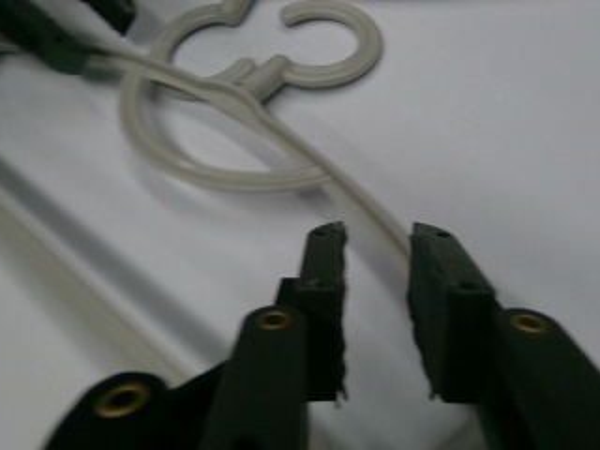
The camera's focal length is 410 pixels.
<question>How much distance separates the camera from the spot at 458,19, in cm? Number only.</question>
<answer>19.7</answer>
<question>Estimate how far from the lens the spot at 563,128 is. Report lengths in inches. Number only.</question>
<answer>6.3</answer>
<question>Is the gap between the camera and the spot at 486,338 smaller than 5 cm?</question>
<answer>No.</answer>
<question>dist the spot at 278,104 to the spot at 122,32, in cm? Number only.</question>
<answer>9.2</answer>
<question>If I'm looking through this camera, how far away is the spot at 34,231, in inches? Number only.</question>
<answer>7.3</answer>
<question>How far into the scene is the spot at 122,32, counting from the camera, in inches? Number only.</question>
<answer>8.5</answer>
